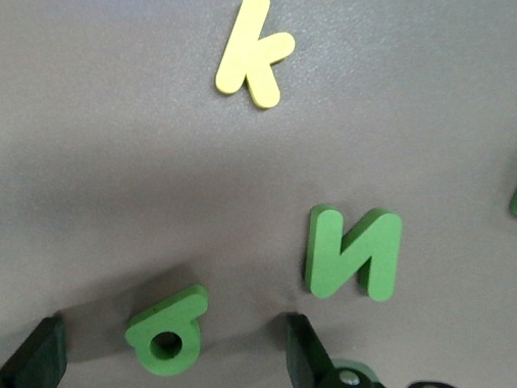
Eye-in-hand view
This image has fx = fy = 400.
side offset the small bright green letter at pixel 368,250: 68 mm right
